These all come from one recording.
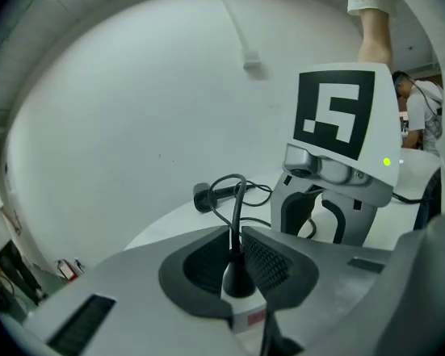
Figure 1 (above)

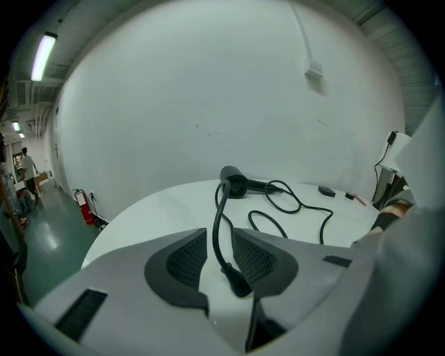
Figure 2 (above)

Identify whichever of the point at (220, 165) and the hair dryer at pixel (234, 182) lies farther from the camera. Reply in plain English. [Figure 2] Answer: The point at (220, 165) lies farther out.
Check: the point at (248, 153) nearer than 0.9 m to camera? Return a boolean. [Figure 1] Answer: true
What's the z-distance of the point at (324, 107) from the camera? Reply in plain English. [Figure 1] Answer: It's roughly 0.056 m from the lens.
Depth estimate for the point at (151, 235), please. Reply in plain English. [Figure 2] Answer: Close to 0.149 m.
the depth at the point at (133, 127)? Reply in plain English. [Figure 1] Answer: About 0.478 m.
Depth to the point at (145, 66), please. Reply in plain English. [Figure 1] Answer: Its depth is about 0.412 m.
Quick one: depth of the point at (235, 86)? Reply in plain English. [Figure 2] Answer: I'd estimate 0.355 m.
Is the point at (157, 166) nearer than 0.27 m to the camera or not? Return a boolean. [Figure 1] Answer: false
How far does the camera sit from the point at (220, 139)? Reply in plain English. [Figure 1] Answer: About 0.520 m from the camera.
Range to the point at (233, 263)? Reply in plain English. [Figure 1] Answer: Depth: 0.102 m.
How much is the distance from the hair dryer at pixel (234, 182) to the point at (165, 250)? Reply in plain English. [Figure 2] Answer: Just about 0.224 m.
